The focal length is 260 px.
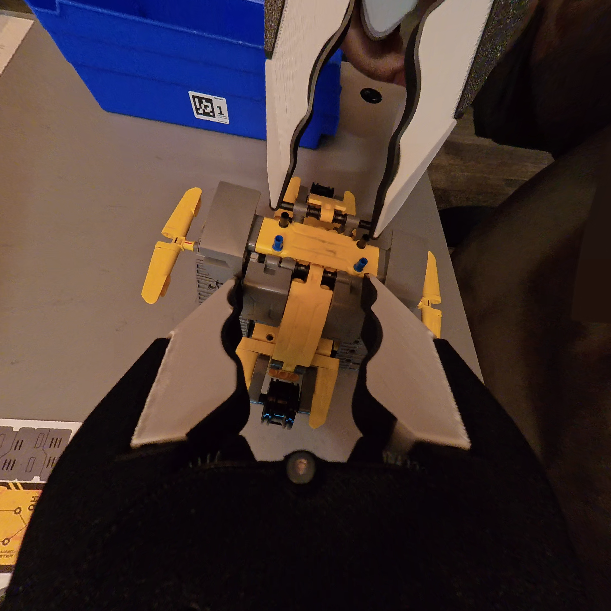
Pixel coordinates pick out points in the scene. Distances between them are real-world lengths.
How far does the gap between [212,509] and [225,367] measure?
38 mm

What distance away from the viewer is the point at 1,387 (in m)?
0.205

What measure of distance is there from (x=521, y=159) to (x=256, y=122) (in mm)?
1983

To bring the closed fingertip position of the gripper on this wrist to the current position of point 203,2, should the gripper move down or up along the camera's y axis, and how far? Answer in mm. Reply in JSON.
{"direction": "up", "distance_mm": 396}

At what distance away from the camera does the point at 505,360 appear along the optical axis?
25.6cm

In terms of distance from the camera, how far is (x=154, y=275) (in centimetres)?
16.0

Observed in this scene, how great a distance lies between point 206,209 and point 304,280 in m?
0.200

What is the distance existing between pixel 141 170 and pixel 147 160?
16 mm

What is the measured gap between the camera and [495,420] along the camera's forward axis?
65 millimetres

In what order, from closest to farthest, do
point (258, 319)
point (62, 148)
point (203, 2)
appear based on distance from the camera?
point (258, 319) < point (62, 148) < point (203, 2)

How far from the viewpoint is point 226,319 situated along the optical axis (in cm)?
9.9

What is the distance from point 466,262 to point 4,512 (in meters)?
0.463

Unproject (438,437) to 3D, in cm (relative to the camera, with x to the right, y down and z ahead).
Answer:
(3.2, 3.2, 6.2)

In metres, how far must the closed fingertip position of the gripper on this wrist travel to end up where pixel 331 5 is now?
0.118

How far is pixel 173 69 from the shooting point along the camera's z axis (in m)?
0.259

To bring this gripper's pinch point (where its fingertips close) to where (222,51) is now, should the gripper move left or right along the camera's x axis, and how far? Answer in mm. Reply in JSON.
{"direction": "left", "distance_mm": 78}

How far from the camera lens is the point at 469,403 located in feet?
0.228

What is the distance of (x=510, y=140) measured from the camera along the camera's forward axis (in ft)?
0.989

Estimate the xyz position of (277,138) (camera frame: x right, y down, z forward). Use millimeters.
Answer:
(-14, -84, 128)

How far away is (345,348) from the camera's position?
0.180 m

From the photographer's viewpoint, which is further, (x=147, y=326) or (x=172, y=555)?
(x=147, y=326)

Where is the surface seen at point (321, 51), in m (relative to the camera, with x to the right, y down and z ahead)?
(0.007, -0.109, 0.111)

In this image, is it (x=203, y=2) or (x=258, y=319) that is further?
(x=203, y=2)

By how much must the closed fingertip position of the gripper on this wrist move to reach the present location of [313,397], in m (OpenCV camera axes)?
(0.006, 0.075, 0.016)

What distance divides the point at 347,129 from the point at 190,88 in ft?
0.668

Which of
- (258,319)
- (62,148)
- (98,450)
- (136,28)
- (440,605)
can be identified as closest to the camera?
(440,605)

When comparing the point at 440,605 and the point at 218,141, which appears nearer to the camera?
the point at 440,605
